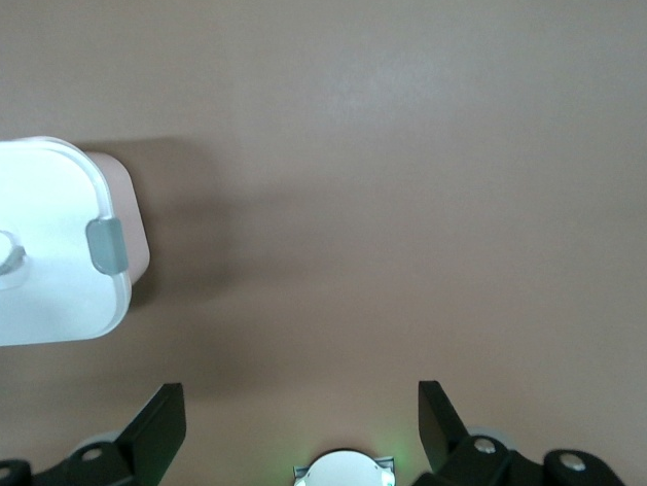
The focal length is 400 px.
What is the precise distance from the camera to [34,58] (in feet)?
1.802

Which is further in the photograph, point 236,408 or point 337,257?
point 236,408

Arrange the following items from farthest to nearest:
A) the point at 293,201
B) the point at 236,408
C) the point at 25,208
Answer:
the point at 236,408 > the point at 293,201 > the point at 25,208

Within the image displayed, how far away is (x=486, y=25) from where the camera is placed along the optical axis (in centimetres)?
54.4

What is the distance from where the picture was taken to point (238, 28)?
543 mm

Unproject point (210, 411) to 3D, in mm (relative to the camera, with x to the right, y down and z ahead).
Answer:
(-197, 293, 692)

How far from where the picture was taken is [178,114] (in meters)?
0.570

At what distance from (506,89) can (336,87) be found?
24.4 cm

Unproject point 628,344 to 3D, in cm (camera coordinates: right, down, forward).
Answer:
(52.4, 17.4, 66.9)

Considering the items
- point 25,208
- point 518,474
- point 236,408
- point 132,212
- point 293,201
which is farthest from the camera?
point 236,408

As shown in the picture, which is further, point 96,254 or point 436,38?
point 436,38

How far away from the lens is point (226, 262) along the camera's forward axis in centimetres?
62.5

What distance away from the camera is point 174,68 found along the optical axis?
1.819 feet

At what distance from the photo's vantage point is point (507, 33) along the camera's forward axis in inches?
21.53

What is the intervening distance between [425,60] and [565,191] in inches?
11.52

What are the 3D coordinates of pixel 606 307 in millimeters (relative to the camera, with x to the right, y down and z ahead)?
(472, 107, 651)

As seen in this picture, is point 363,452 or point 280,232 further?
point 363,452

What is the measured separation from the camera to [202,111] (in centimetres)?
56.9

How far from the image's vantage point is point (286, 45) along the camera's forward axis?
1.800 ft

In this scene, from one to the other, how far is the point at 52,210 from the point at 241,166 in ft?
0.798

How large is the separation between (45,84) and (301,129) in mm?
363

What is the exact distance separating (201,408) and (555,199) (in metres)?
0.678

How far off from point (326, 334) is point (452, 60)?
45.6 cm
